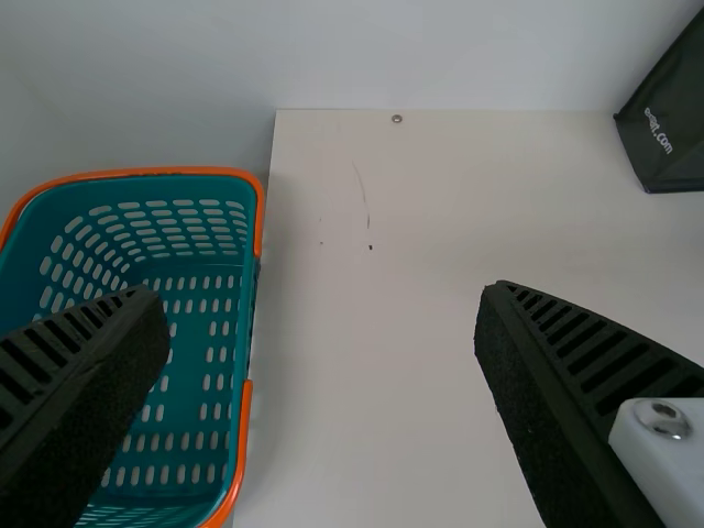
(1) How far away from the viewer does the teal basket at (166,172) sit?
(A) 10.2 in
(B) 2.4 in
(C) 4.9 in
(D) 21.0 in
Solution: (D)
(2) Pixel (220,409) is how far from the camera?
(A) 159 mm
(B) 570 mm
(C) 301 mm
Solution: (B)
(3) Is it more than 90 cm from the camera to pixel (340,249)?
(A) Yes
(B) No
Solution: (B)
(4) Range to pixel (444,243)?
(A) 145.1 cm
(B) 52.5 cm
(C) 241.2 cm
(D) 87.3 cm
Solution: (B)
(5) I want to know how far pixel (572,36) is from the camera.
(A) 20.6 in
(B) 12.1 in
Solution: (A)
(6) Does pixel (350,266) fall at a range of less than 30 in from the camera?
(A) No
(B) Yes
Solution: (B)
